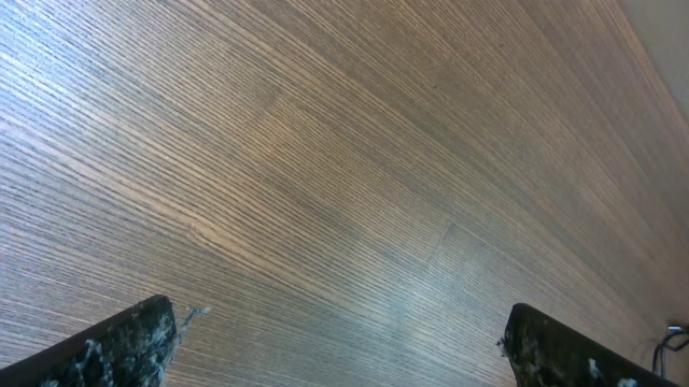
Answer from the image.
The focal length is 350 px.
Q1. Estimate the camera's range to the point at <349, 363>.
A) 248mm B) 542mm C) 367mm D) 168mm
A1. A)

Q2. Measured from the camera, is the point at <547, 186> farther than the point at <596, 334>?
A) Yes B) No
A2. B)

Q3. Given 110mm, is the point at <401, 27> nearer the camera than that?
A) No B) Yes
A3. A)

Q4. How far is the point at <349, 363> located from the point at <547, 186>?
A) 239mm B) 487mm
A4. A)

